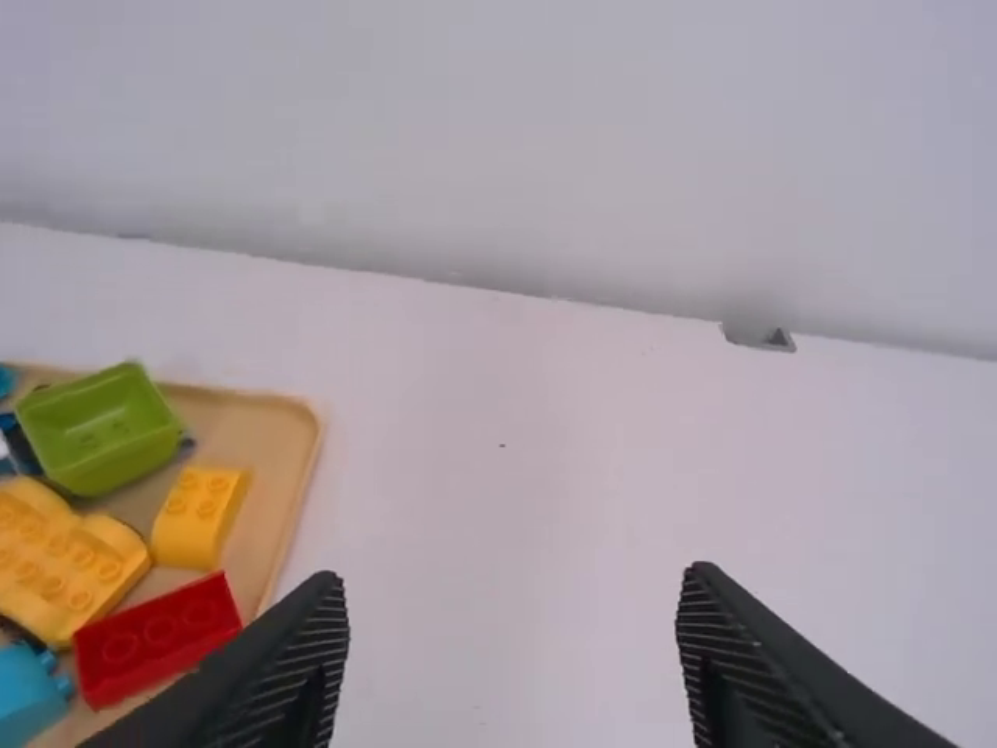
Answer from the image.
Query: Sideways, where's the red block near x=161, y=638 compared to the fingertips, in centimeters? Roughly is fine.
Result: Looks like 16 centimeters to the left.
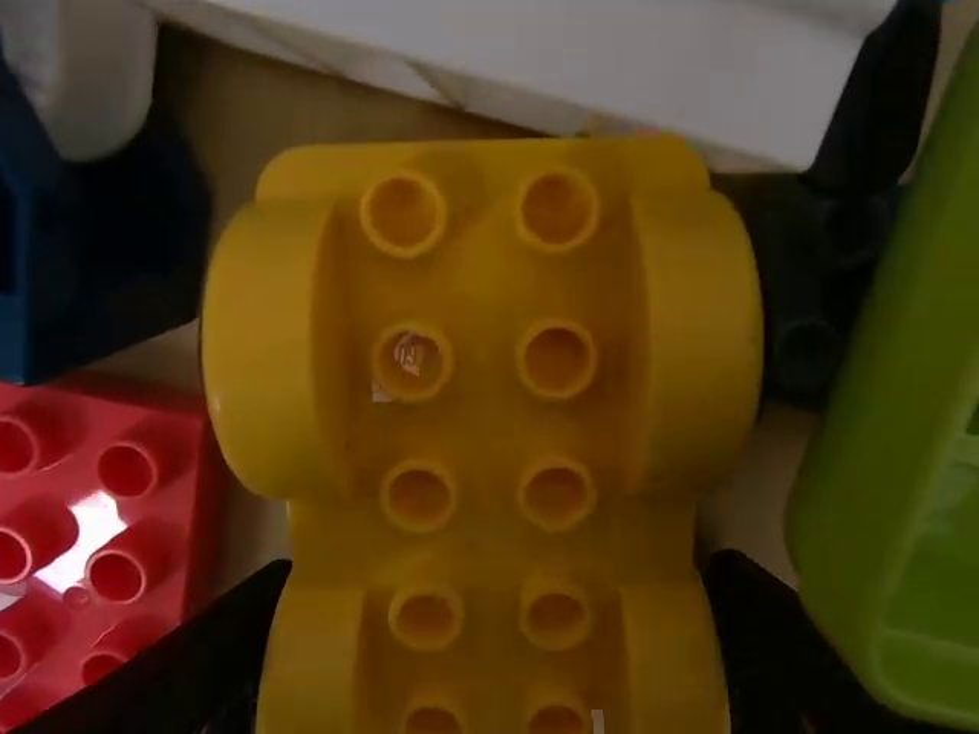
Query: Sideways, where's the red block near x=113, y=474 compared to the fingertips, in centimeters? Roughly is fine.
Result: Looks like 6 centimeters to the left.
